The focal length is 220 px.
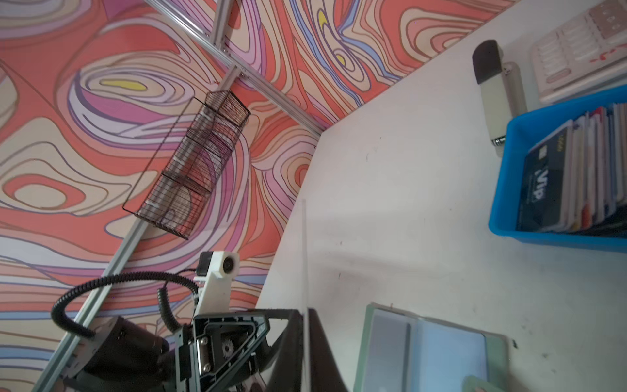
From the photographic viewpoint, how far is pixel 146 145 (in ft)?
2.007

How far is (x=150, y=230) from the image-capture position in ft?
1.969

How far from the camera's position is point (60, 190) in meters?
0.519

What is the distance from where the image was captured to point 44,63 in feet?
1.746

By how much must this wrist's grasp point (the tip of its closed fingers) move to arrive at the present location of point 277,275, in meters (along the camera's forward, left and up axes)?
(0.527, 0.065, -0.161)

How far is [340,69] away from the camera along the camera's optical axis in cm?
64.2

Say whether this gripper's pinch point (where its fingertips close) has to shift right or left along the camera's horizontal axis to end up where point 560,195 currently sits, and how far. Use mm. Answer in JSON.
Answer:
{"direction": "right", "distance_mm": 212}

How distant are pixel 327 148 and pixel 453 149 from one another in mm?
442

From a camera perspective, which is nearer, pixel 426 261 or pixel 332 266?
pixel 426 261

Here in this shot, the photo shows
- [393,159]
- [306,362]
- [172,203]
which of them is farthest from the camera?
[172,203]

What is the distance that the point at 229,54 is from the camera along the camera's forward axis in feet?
2.446

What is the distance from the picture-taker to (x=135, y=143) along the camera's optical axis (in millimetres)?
601

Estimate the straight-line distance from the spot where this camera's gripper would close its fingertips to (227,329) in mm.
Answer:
163

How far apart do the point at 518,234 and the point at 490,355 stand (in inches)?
4.09

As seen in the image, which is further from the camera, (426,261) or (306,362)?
(426,261)

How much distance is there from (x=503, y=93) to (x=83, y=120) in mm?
846

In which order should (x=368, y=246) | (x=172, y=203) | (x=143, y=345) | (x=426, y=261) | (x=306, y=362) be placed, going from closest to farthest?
1. (x=306, y=362)
2. (x=143, y=345)
3. (x=426, y=261)
4. (x=368, y=246)
5. (x=172, y=203)

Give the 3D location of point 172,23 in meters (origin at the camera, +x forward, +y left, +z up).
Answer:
(0.683, 0.398, 0.501)

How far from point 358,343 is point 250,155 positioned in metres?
0.608

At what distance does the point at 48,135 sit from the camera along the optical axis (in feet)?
1.708

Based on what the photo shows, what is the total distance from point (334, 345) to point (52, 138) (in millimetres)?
758

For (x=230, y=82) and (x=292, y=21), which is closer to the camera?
(x=292, y=21)

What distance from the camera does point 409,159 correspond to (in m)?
0.401

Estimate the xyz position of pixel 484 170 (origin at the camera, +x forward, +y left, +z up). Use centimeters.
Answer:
(28.2, -23.8, 3.0)

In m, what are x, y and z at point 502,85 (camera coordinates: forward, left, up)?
(0.263, -0.243, 0.124)

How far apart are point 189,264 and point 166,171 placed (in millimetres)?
255

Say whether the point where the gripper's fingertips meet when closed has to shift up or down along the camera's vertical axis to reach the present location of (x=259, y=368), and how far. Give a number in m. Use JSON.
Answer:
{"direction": "down", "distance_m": 0.137}
